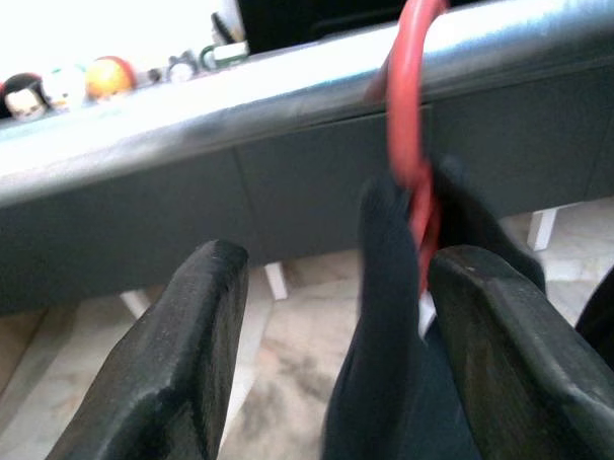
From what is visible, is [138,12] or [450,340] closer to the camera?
[450,340]

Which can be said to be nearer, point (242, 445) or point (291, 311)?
point (242, 445)

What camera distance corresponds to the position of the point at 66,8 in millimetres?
877

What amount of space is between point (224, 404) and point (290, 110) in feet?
0.277

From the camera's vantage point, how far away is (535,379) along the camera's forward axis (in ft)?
0.191

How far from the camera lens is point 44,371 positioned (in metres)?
0.953

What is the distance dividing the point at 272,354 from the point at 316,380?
0.119m

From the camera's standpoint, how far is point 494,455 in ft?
0.222

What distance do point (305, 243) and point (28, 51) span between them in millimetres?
765

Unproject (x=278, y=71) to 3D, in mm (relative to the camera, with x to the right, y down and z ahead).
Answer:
(-8, -46, 119)

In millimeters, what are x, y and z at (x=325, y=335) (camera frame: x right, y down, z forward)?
(43, 239, 918)

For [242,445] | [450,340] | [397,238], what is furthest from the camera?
[242,445]

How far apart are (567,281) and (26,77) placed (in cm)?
130.8

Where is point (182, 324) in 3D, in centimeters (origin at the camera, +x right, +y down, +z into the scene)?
(-1.9, 1.5, 6.3)

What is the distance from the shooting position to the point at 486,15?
110 millimetres

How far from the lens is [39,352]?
0.994 meters

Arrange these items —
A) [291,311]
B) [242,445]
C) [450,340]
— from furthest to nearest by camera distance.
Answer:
[291,311], [242,445], [450,340]

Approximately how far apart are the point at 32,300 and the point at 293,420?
0.594 m

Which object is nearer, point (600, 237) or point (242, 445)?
point (242, 445)

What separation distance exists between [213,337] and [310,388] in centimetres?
83.8

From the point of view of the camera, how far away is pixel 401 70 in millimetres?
106

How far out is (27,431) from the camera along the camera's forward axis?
86.1 centimetres

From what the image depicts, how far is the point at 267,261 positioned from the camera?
83.4 cm
